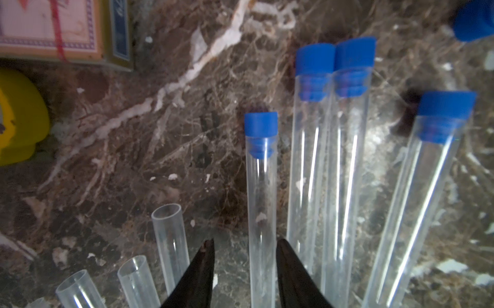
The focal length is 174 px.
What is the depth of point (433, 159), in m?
0.087
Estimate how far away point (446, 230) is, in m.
0.094
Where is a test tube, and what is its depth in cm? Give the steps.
Pixel: (262, 192)
Opposite edges: (248, 210), (276, 210)
Apparent size = 276 - 248 = 28 px
Physical size ≈ 1.6 cm
Distance = focal length * physical size / apparent size = 174 * 1.6 / 28 = 9.9 cm
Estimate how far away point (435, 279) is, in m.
0.101
